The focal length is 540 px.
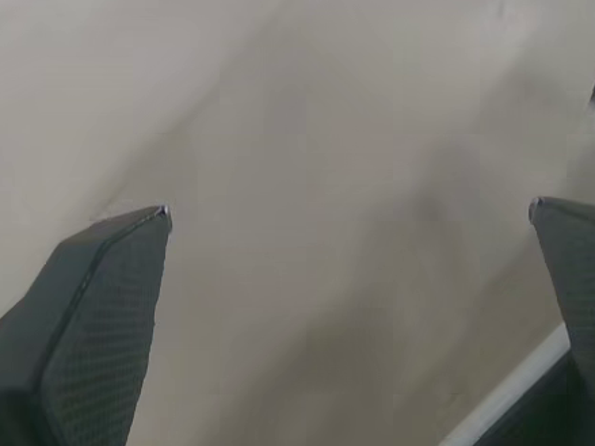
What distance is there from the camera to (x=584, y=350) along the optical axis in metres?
0.087

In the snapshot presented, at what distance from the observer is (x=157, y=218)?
0.319ft

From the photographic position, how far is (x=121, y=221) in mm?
92

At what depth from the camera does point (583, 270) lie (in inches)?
3.37

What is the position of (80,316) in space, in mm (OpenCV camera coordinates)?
(-26, 11, 66)

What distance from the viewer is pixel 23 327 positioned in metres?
0.063

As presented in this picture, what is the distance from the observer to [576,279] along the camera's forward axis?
0.289ft

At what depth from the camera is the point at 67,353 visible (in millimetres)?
63

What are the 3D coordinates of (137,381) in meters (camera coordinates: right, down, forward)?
(-0.025, 0.024, 0.084)

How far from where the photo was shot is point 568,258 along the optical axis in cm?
9.0

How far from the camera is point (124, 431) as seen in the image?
7.8 cm

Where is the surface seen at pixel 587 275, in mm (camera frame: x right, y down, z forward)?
(46, 8, 84)
